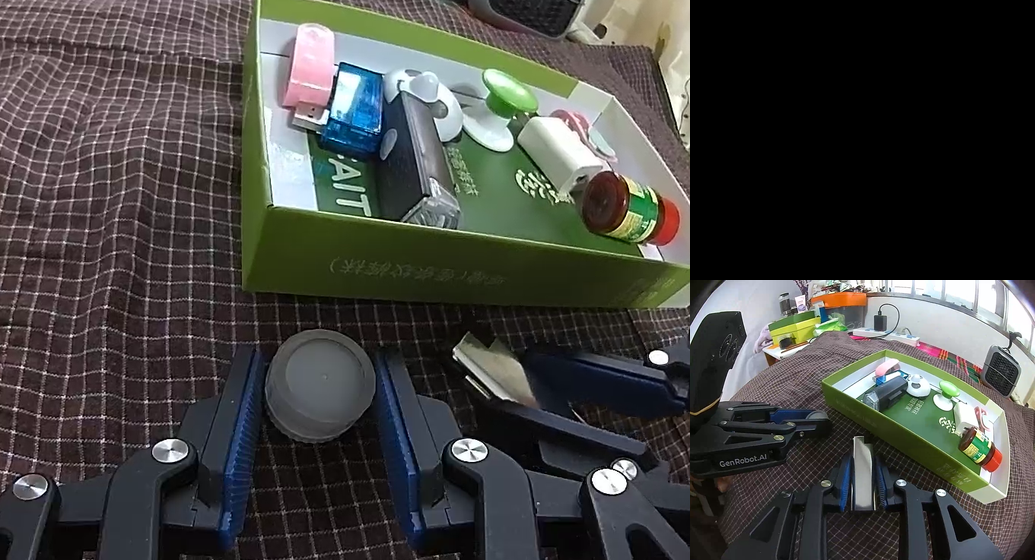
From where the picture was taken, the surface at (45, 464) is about 92 mm away.
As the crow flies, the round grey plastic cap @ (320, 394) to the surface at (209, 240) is 64 mm.
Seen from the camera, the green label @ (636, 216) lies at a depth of 194 mm.
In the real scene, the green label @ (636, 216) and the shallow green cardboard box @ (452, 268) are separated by 127 mm, point to point.
